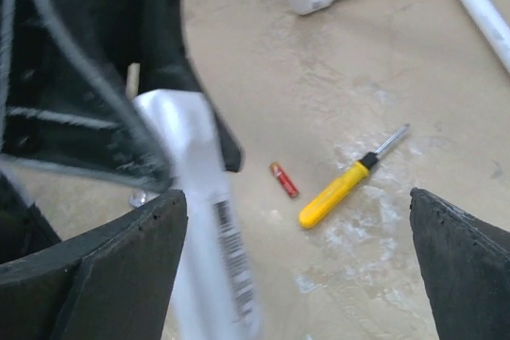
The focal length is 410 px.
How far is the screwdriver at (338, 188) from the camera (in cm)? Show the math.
Actual span ~ 14.9 cm
Edges: (301, 224), (407, 124)
Span in the image = sqrt((407 - 301)**2 + (224 - 124)**2) = 146 px
Distance = focal length * actual span / span in the image = 410 * 14.9 / 146 = 41.8 cm
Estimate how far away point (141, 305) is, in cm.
10.4
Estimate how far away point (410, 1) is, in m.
0.51
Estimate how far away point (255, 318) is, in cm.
19.2
